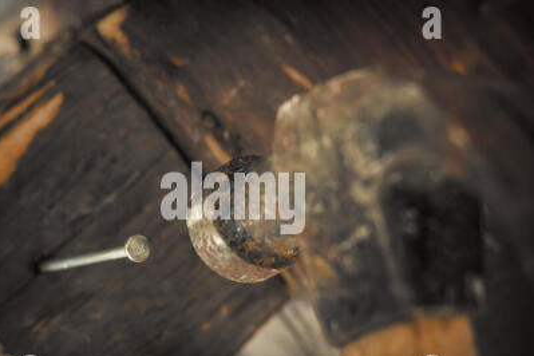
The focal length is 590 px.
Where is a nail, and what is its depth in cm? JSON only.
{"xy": [98, 257], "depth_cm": 14.9}
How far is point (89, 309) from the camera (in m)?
0.17
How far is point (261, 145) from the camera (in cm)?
15.5
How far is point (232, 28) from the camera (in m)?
0.15
